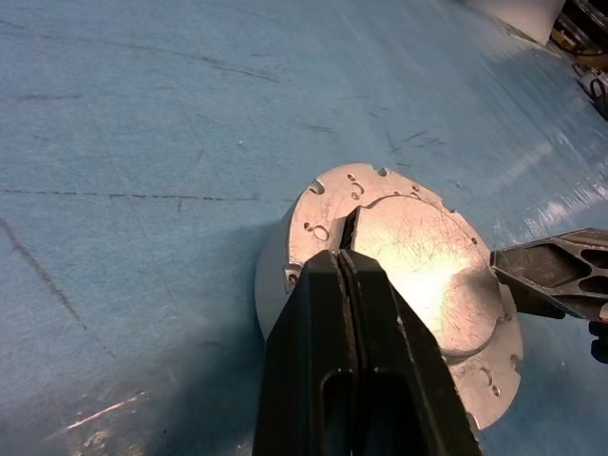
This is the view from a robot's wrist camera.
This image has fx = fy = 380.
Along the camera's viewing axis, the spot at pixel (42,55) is 14.2cm out.
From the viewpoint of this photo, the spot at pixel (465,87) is 40.0cm away.
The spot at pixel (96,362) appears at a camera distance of 9.7cm.
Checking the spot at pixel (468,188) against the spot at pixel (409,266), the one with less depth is the spot at pixel (409,266).
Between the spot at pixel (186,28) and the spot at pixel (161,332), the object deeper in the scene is the spot at pixel (186,28).
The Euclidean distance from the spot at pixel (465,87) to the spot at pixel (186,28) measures 31.4cm.
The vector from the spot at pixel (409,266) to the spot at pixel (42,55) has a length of 15.7cm.
